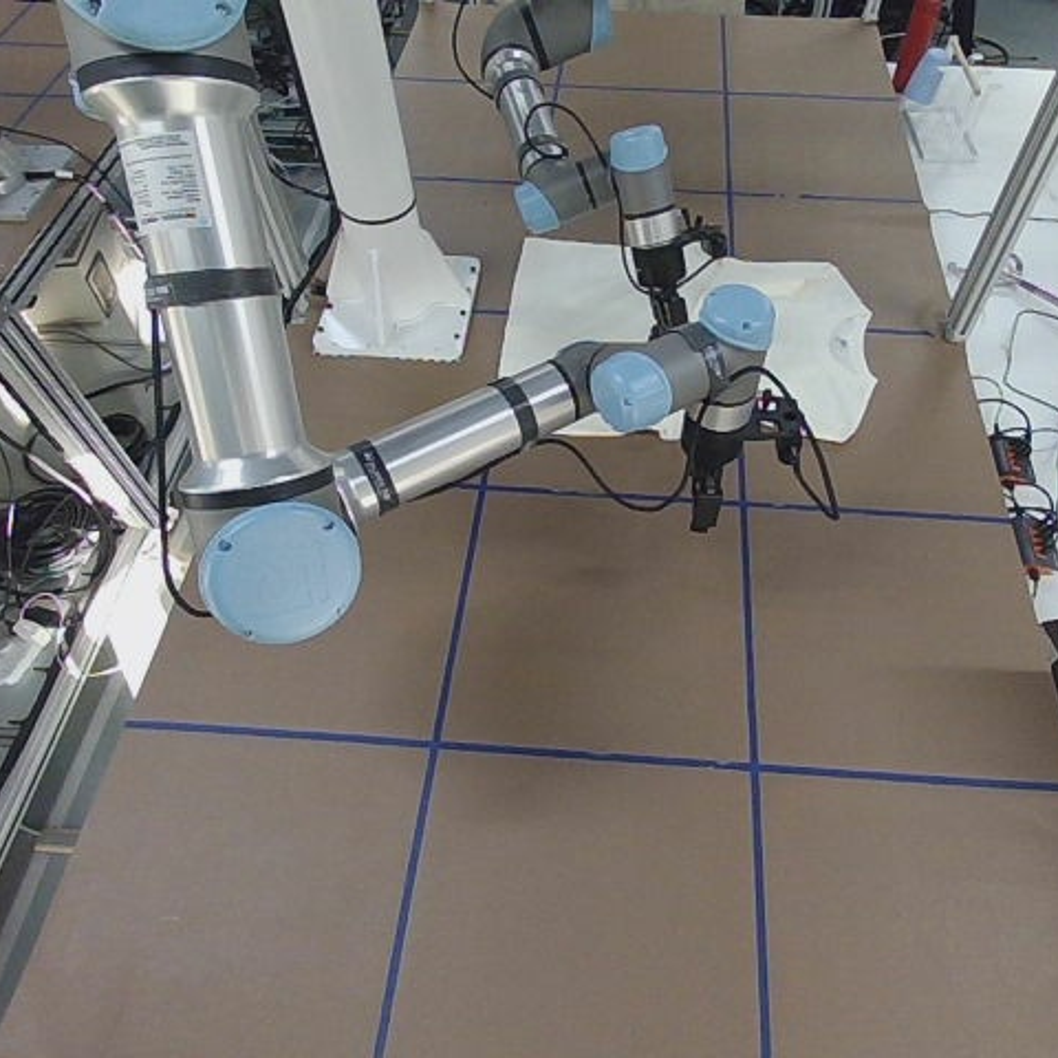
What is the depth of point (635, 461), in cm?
127.9
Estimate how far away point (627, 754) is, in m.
1.008
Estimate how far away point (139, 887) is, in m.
0.925
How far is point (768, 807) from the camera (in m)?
0.976
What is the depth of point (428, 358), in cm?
140.2
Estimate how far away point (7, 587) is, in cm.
190.0
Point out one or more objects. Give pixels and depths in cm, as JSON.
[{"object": "clear acrylic rack", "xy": [946, 128], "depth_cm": 197.6}, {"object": "blue plastic cup", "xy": [922, 87], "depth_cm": 197.8}, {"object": "red cylinder canister", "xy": [920, 31], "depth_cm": 200.7}]
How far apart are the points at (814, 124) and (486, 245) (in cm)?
84.8
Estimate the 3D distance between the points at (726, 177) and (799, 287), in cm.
38.2
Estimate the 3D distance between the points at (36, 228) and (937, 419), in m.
1.770
